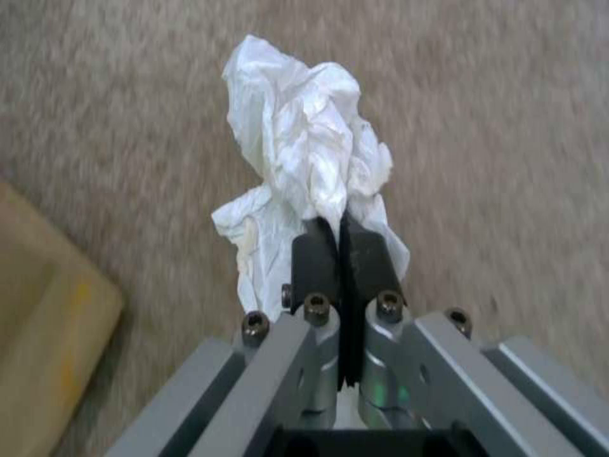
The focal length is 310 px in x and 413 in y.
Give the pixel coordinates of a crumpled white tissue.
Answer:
(304, 158)

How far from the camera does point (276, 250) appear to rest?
135mm

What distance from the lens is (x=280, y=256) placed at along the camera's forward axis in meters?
0.13
